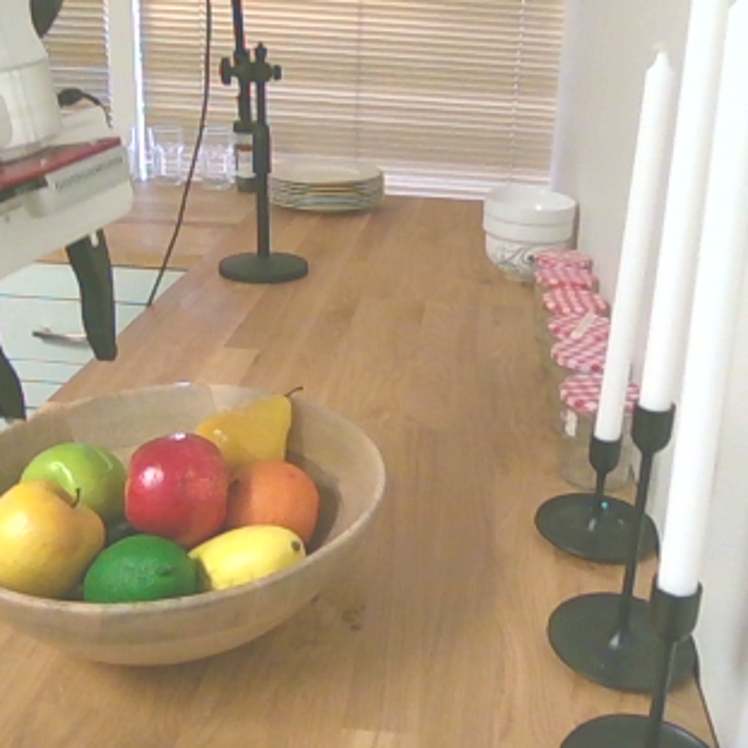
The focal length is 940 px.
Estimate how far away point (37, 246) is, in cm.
61.9
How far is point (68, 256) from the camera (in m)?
0.672
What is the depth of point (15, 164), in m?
0.584
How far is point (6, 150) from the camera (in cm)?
57.9
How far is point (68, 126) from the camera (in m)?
0.638
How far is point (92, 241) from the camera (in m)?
0.674
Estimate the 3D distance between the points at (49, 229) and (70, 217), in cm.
2.1
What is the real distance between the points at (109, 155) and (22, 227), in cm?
9.4
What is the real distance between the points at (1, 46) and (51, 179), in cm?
10.1
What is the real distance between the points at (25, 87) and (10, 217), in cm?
8.4
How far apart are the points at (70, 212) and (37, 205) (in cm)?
3.0
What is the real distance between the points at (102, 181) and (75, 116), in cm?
4.8
